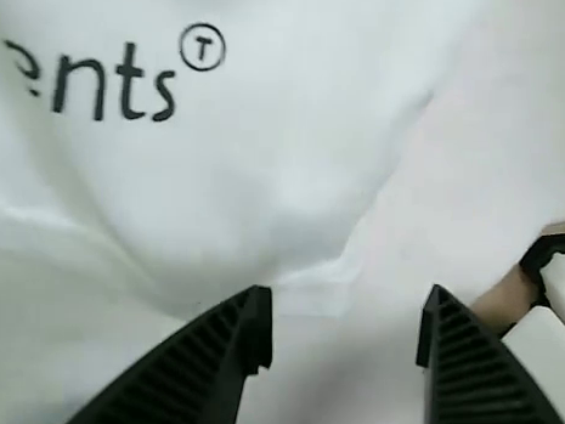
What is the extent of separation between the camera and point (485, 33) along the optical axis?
0.157 m

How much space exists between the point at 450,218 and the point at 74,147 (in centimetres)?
12.2

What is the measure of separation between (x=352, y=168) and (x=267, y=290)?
55 millimetres

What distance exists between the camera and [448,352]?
10.3 centimetres

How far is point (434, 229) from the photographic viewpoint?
0.191 m

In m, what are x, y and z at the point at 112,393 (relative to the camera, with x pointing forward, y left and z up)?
(0.094, 0.029, -0.031)

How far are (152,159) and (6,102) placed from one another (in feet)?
0.124

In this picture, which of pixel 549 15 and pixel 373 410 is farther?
pixel 373 410

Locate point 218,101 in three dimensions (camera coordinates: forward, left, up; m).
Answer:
(0.149, 0.017, 0.030)

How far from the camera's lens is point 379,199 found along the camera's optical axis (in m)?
0.180

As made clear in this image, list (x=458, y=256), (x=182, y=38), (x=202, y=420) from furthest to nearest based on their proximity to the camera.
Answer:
(x=458, y=256), (x=182, y=38), (x=202, y=420)

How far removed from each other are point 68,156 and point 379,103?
8.8 centimetres

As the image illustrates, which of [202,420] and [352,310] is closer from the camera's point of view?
[202,420]

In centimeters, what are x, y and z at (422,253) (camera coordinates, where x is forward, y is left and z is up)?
(19.6, -5.0, -1.5)

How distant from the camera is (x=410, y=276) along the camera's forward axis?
201 mm

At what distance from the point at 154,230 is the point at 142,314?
3.4cm

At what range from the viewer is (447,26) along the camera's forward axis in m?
0.153

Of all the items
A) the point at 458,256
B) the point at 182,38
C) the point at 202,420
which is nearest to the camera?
the point at 202,420

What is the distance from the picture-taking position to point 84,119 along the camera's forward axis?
0.144 m

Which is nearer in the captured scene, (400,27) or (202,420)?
(202,420)

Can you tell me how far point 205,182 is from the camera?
0.530 feet

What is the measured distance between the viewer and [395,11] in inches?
5.83

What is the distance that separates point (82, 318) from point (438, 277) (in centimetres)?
12.5
